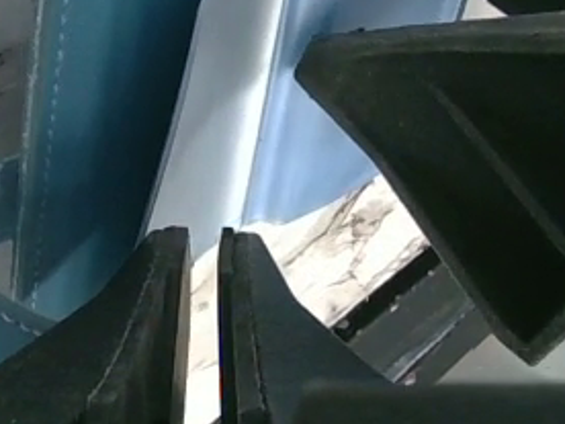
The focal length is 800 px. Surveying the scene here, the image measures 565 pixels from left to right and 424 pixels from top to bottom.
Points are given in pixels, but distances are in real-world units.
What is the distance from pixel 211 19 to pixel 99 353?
7.9cm

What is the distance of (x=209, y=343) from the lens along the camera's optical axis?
0.835 ft

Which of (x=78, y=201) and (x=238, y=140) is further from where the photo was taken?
(x=238, y=140)

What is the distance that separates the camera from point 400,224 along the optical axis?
1.020 ft

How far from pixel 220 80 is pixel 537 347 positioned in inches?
3.10

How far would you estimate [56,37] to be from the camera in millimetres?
124

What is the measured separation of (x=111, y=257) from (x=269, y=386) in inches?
3.70

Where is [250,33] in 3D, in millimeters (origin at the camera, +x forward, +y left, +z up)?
(159, 6, 36)

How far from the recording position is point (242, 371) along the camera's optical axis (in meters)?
0.08

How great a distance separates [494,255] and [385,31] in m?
0.05

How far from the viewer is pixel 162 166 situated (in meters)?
0.15

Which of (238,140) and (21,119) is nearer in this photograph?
(21,119)

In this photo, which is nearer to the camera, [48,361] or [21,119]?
[48,361]

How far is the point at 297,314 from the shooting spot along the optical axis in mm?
101

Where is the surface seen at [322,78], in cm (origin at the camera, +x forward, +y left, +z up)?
(17.3, -0.9, 2.9)

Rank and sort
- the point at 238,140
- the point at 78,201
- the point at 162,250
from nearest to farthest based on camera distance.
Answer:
the point at 162,250 → the point at 78,201 → the point at 238,140

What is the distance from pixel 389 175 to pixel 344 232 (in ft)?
0.35

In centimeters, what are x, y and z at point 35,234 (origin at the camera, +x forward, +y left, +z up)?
(14.2, 4.4, -0.4)

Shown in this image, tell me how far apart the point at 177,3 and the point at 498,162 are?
6.7cm

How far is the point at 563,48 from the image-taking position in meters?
0.14

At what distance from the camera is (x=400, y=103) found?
165 millimetres

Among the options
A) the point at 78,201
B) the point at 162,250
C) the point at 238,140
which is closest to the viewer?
the point at 162,250

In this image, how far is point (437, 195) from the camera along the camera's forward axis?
0.17 meters
